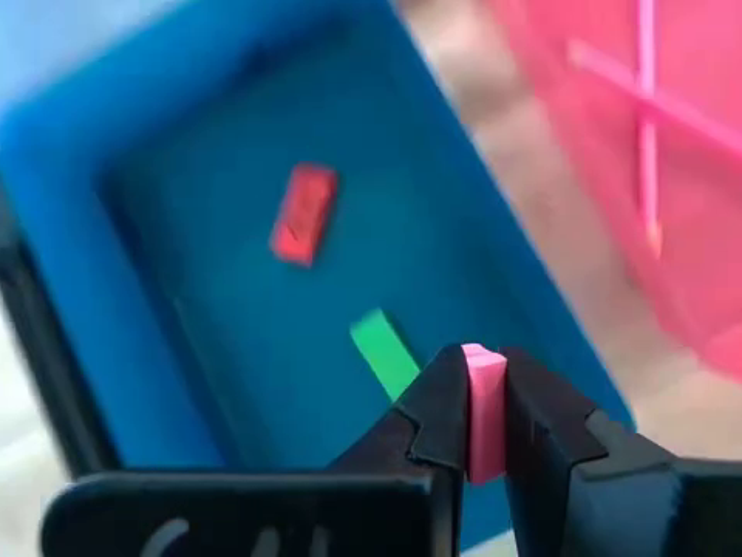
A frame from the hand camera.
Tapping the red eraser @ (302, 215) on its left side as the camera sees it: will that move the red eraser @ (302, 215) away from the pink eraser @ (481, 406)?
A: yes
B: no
B
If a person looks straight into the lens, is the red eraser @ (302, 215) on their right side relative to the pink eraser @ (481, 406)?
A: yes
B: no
A
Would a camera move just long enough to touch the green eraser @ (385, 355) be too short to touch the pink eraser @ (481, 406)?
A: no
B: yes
A
